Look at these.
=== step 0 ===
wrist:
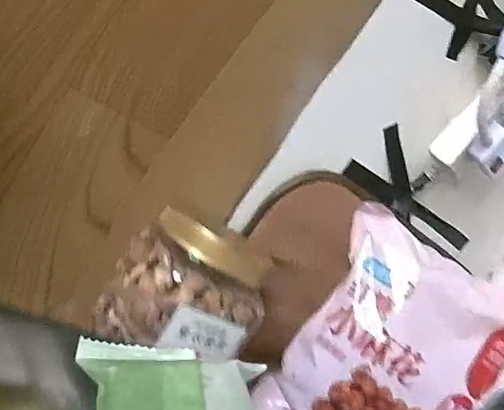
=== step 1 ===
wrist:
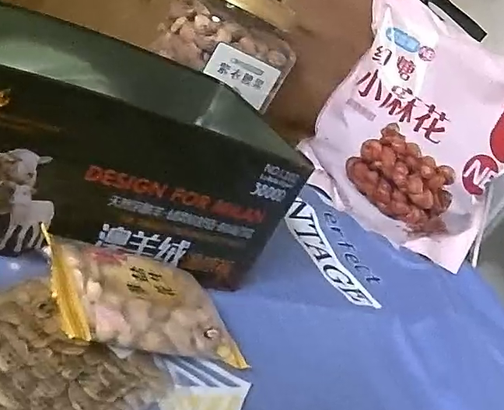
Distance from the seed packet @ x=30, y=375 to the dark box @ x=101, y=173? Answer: 3.7 inches
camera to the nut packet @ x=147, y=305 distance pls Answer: 9.0 inches
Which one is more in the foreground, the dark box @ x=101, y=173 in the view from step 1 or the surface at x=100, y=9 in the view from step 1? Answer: The dark box @ x=101, y=173 in the view from step 1
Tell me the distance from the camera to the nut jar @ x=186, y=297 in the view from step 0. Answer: 14.9 inches
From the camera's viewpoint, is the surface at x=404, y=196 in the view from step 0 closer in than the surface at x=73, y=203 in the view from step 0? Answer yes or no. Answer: No
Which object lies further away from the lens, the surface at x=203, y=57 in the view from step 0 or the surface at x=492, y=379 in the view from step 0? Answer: The surface at x=492, y=379 in the view from step 0
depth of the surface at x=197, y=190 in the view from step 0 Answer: 18.1 inches
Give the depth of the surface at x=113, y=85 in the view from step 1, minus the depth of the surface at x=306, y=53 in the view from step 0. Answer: -4.0 inches
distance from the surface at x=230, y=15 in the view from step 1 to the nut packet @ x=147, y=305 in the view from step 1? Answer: 10.6 inches
